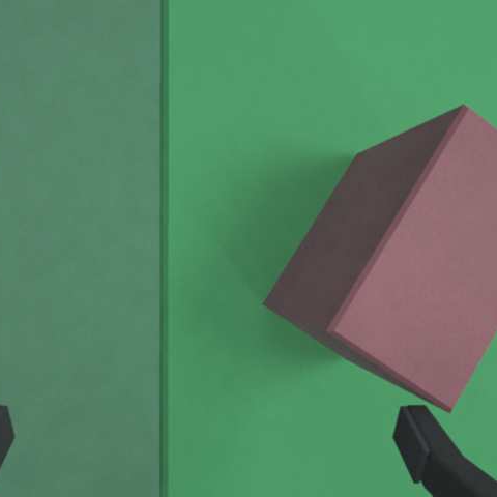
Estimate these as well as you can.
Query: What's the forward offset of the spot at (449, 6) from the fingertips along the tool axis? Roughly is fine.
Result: 12 cm or so.
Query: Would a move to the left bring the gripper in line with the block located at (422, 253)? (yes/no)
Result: no
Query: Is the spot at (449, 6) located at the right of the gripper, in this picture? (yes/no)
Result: yes
